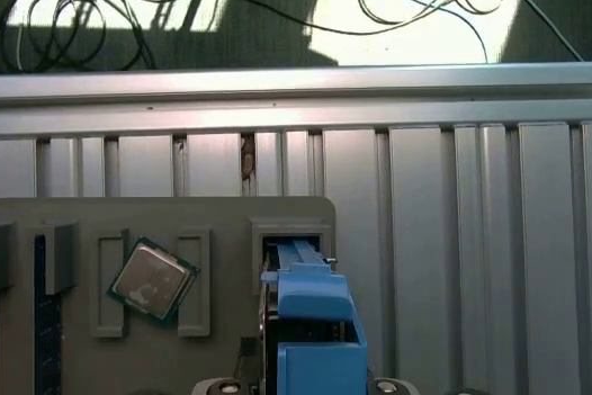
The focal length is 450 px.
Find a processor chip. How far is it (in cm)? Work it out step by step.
Location: (153, 280)
Edges: (124, 264), (181, 298)
Apparent size = √((181 - 124)² + (298 - 264)²) = 66 px
Actual size ≈ 3.6 cm
Depth = focal length × actual size / apparent size = 450 × 3.6 / 66 = 24.5 cm
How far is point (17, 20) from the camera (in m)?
1.076
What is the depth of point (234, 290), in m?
0.250
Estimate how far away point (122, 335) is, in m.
0.244
